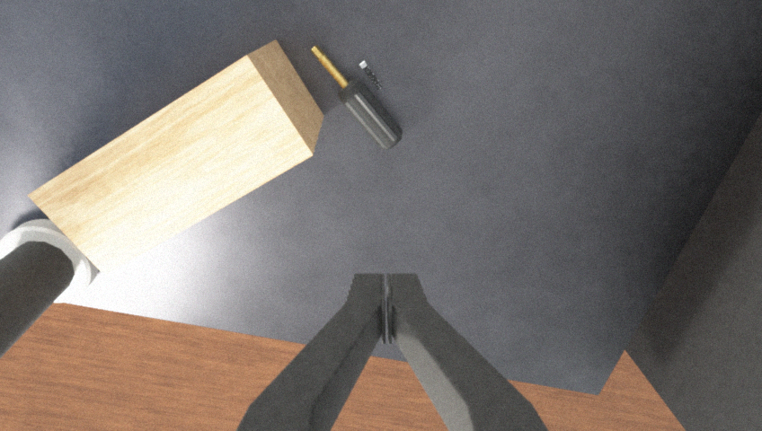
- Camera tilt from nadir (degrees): 25
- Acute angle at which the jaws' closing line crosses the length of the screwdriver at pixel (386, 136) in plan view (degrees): 50
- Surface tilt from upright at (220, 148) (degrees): 90
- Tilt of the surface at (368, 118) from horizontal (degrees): 8
